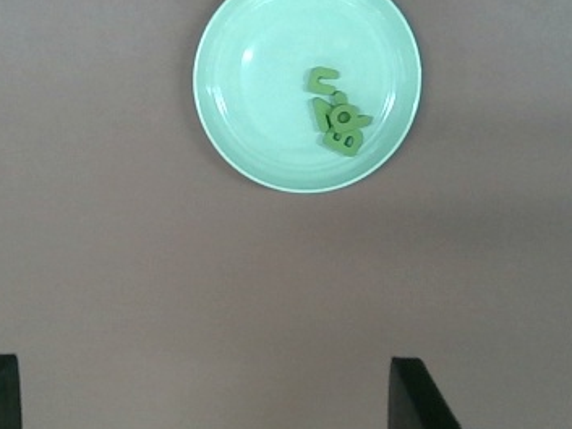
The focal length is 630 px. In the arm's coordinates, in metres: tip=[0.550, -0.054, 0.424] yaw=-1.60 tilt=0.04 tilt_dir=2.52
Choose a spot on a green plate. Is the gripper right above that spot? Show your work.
Green plate: pixel (300, 18)
Spot straight below the gripper: (242, 171)
Error right in the picture ≈ 0.054 m
Error up in the picture ≈ 0.136 m
Picture right, in the arm's axes = (cos(yaw), sin(yaw)) = (cos(-1.60), sin(-1.60)) = (-0.029, -1.000)
Picture up, in the arm's axes = (-sin(yaw), cos(yaw)) = (1.000, -0.029)
Move = error right × picture right + error up × picture up = 0.054 × (-0.029, -1.000) + 0.136 × (1.000, -0.029) = (0.134, -0.058) m
Goal = tip + move = (0.550, -0.054) + (0.134, -0.058) = (0.684, -0.112) m
Distance to move = √(0.134² + (-0.058)²) = 0.146 m
Lined up (within 0.02 m)? 0.146 ≥ 0.02, so no
